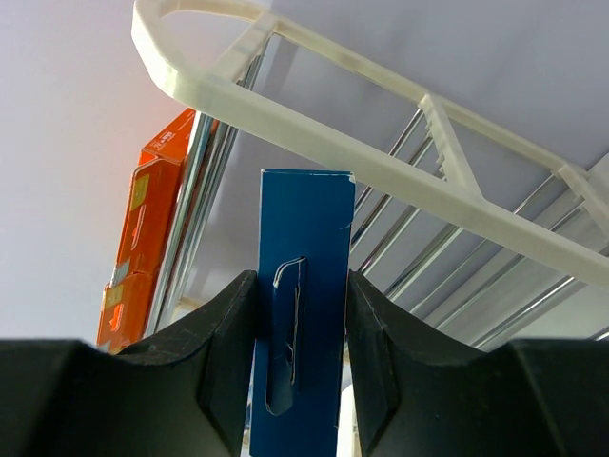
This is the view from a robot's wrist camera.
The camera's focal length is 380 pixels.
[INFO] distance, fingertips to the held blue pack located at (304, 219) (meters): 0.030
